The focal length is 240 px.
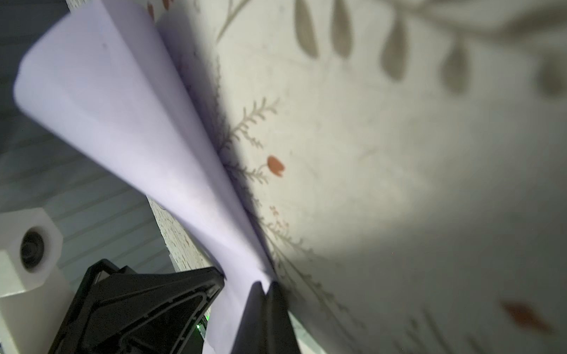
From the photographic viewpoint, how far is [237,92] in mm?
59

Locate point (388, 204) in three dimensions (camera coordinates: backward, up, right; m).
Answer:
(-0.040, -0.004, 0.017)

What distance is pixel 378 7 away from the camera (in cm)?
3.0

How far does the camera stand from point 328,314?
0.071m

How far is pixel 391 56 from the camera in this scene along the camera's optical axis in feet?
0.103

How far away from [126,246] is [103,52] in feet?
2.370

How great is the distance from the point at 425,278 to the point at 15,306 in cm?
18.1

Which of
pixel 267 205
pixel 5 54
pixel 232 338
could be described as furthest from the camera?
pixel 5 54

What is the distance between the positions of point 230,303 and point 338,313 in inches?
4.44

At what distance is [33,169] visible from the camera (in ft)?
1.485

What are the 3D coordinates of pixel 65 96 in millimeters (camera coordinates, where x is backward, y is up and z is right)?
(-59, 20, -59)

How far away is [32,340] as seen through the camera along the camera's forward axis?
4.91 inches

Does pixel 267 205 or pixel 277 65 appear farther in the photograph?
pixel 267 205

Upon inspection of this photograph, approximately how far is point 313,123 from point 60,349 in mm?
184

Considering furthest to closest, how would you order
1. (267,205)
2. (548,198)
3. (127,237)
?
1. (127,237)
2. (267,205)
3. (548,198)

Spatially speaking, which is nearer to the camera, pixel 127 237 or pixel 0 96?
pixel 0 96

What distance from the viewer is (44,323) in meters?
0.133

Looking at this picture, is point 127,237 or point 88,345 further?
point 127,237

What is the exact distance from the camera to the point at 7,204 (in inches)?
17.51

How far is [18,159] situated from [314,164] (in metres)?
0.655

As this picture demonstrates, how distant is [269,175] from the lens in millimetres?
64

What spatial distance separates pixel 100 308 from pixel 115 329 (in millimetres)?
21

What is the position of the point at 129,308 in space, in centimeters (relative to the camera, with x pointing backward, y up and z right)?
(-13.9, -7.2, -9.1)
